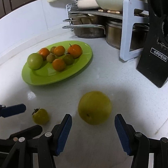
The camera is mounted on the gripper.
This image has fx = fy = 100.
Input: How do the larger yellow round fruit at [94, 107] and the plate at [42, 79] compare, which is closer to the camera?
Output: the larger yellow round fruit
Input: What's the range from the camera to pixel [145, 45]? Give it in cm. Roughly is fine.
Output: 17 cm
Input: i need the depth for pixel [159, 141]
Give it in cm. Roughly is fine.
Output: 5 cm
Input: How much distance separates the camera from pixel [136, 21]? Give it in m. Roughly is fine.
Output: 0.15 m
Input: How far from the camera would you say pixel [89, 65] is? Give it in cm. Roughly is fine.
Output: 25 cm
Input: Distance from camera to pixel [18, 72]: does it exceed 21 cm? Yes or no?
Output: yes
